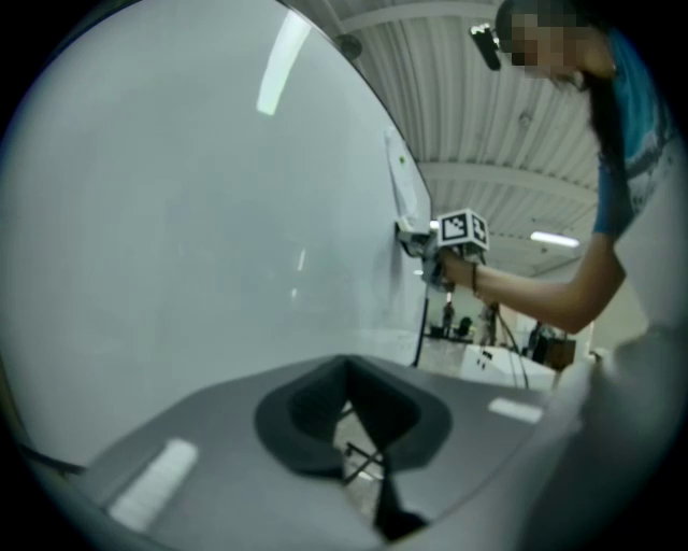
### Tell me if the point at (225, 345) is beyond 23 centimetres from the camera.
nope

